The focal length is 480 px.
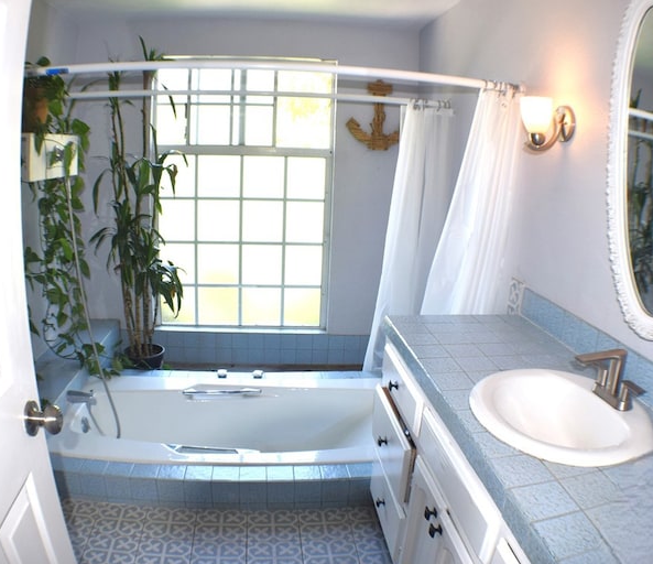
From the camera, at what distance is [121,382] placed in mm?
2536

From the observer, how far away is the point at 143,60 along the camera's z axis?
299 centimetres

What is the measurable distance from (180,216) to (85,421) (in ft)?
5.11

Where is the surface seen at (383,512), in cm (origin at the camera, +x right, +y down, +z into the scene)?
(21, 83, 176)

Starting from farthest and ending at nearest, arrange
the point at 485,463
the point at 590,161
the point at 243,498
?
1. the point at 243,498
2. the point at 590,161
3. the point at 485,463

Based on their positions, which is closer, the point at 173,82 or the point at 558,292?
the point at 558,292

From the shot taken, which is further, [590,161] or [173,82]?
[173,82]

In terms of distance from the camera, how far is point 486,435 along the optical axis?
107cm

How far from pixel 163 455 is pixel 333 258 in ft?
5.84

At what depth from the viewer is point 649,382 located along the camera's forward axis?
122 centimetres

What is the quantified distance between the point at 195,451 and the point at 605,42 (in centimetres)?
233

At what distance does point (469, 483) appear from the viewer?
1.08 m

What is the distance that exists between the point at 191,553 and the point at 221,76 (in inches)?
108

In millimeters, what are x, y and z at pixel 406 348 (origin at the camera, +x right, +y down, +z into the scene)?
(251, 208, 1522)

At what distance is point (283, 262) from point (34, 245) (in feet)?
5.08

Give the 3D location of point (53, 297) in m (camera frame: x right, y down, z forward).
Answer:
(-1.27, 0.07, 2.23)

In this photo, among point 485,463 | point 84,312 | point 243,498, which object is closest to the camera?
point 485,463

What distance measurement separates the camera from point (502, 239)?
6.28ft

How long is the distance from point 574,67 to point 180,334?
284cm

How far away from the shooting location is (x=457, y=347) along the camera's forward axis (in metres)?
1.52

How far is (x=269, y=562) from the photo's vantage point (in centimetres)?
184

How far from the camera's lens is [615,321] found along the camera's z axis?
137 cm
